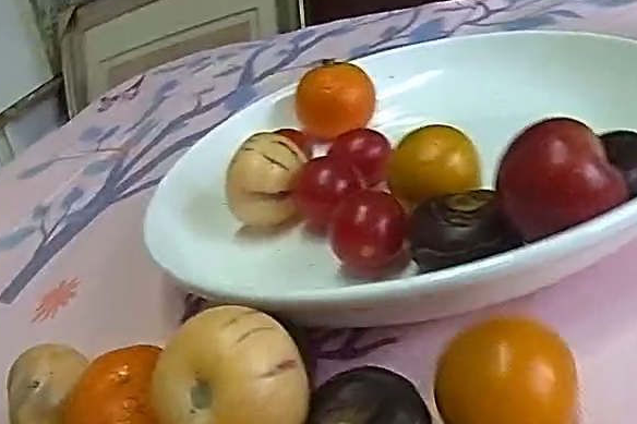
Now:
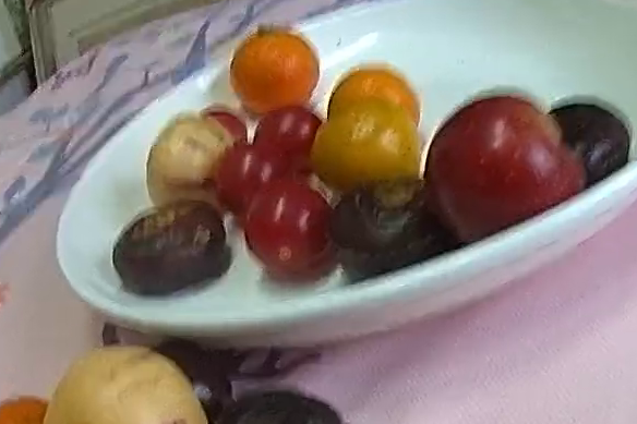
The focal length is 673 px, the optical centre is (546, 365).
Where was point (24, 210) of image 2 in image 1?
[85, 217]
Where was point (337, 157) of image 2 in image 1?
[409, 173]
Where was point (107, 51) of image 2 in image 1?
[153, 78]
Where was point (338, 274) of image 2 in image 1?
[413, 267]
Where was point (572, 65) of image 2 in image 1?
[605, 102]
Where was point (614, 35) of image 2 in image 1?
out of view
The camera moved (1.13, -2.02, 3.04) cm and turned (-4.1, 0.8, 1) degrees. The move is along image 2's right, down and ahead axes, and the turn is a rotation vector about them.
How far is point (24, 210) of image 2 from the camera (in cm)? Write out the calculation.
Same point in image 1: (85, 217)
Lens distortion: too large to triangulate
Estimated depth ≈ 30.1 cm
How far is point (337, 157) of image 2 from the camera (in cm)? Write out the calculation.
Same point in image 1: (409, 173)
Lens distortion: too large to triangulate
Estimated depth ≈ 20.3 cm
